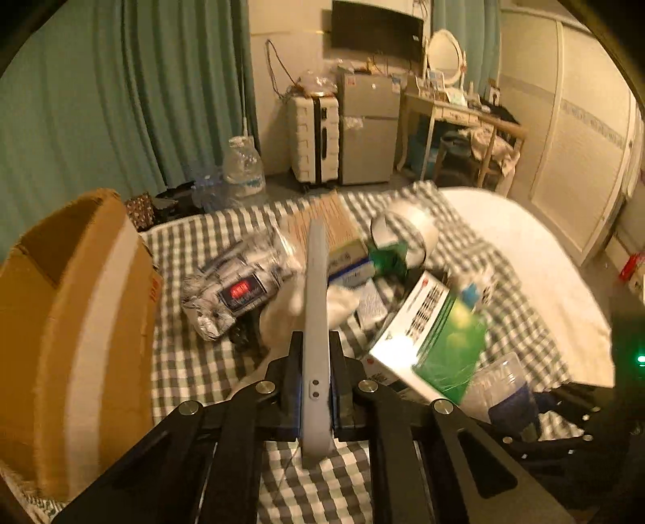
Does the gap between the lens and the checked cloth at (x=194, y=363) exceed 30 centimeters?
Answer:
nope
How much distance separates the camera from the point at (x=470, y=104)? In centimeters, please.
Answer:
127.5
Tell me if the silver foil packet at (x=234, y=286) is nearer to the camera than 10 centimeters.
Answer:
nope
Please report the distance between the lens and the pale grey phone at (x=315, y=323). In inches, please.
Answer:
3.9
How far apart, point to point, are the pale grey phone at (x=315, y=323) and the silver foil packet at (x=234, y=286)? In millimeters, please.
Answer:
136
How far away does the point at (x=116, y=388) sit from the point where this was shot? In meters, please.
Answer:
0.124
